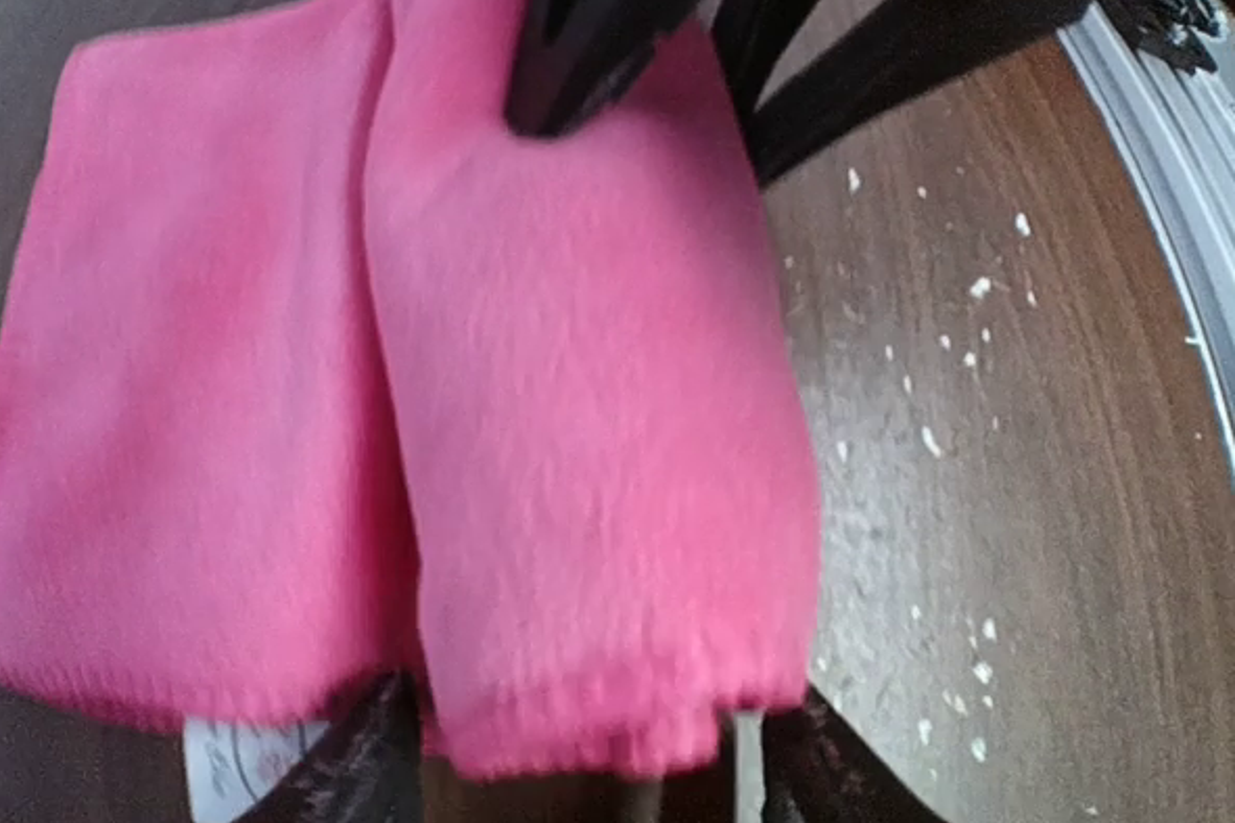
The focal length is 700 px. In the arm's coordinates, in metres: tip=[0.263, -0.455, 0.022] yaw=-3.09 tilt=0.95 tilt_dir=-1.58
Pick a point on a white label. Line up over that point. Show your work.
White label: at (235, 761)
Where the gripper would land: (591, 713)
Offset right in the image ≈ -0.057 m
Offset up in the image ≈ -0.014 m
Image right, in the arm's axes = (cos(yaw), sin(yaw)) = (cos(-3.09), sin(-3.09)) = (-0.999, -0.052)
Image up, in the arm's axes = (-sin(yaw), cos(yaw)) = (0.052, -0.999)
Move = offset right × image right + offset up × image up = -0.057 × (-0.999, -0.052) + (-0.014) × (0.052, -0.999) = (0.056, 0.017) m
New position = tip + move = (0.263, -0.455) + (0.056, 0.017) = (0.319, -0.438) m
Length of the move = √(0.056² + 0.017²) = 0.059 m
Lined up before the move (within 0.02 m)? 0.059 ≥ 0.02, so no
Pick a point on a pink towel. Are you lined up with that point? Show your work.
Pink towel: at (164, 535)
Where the gripper would land: (591, 713)
Offset right in the image ≈ -0.069 m
Offset up in the image ≈ 0.021 m
Image right, in the arm's axes = (cos(yaw), sin(yaw)) = (cos(-3.09), sin(-3.09)) = (-0.999, -0.052)
Image up, in the arm's axes = (-sin(yaw), cos(yaw)) = (0.052, -0.999)
Move = offset right × image right + offset up × image up = -0.069 × (-0.999, -0.052) + 0.021 × (0.052, -0.999) = (0.070, -0.017) m
New position = tip + move = (0.263, -0.455) + (0.070, -0.017) = (0.333, -0.472) m
Length of the move = √(0.070² + (-0.017)²) = 0.072 m
Lined up (within 0.02 m)? 0.072 ≥ 0.02, so no
